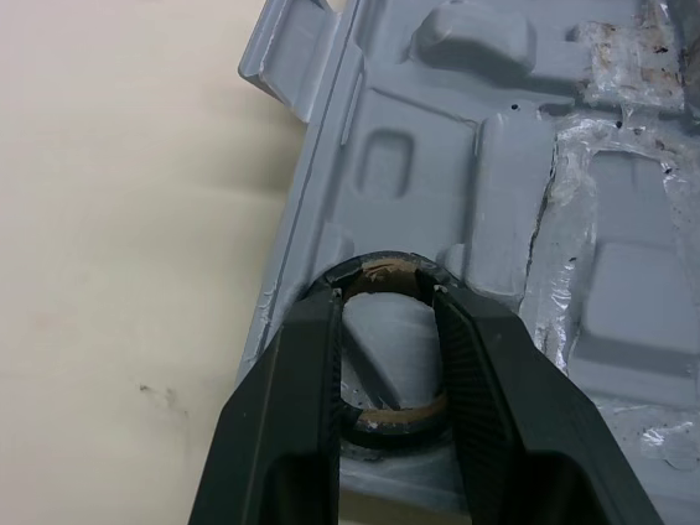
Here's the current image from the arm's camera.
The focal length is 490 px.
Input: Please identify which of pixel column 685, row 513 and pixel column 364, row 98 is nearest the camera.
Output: Pixel column 685, row 513
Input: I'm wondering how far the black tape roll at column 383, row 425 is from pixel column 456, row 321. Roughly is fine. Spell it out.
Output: Two centimetres
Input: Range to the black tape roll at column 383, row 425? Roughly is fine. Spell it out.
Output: Nine centimetres
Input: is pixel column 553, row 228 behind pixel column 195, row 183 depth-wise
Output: No
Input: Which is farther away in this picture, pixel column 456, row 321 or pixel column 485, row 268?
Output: Pixel column 485, row 268
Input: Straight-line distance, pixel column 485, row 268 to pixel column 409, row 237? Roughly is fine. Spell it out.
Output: Two centimetres
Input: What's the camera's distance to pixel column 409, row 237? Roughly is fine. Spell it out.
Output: Twelve centimetres
